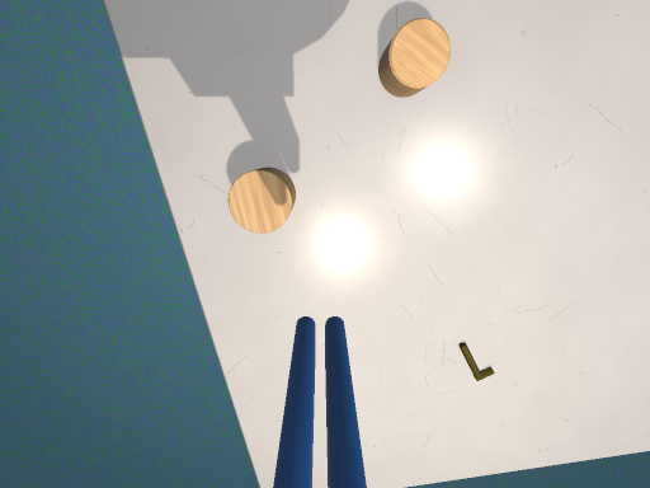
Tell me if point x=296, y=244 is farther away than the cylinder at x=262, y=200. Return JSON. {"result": true}
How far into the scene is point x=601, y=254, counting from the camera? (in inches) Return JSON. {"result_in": 10.1}
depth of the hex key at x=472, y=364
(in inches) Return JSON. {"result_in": 10.9}
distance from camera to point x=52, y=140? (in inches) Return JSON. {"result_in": 39.7}
